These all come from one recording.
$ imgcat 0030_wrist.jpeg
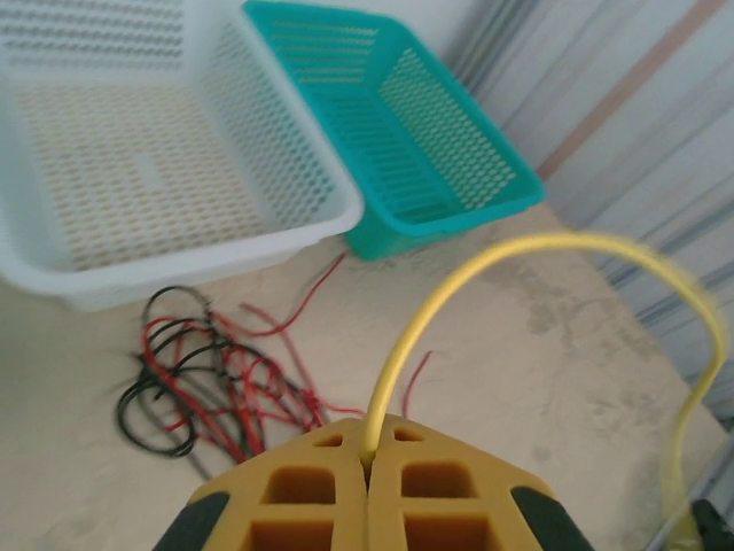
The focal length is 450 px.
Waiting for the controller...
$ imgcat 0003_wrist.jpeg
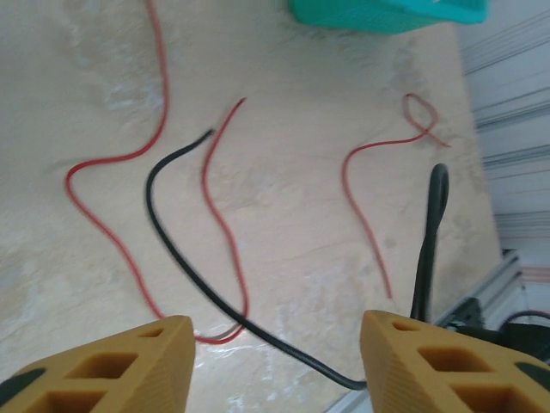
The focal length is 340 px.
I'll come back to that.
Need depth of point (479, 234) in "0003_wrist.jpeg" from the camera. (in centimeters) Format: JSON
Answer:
{"answer_cm": 55.9}
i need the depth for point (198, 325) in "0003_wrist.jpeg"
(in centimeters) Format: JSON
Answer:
{"answer_cm": 25.3}
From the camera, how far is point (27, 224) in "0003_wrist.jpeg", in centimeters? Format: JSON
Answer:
{"answer_cm": 19.7}
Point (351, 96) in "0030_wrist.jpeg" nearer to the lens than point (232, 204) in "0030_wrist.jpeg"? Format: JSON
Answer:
{"answer": false}
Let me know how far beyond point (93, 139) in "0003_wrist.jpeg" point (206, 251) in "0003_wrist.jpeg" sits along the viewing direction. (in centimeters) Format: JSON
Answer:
{"answer_cm": 4.0}
